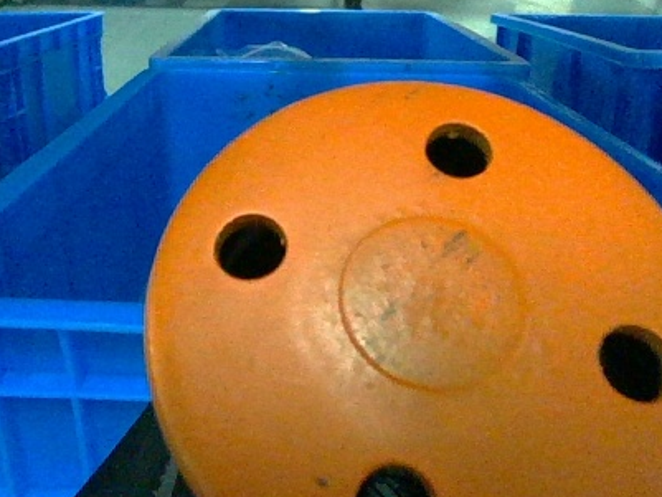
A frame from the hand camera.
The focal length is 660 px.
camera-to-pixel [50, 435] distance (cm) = 21
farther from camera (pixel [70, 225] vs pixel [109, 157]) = pixel [109, 157]
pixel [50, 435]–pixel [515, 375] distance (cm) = 18
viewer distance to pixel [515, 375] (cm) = 7
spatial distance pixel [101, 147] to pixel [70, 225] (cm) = 8
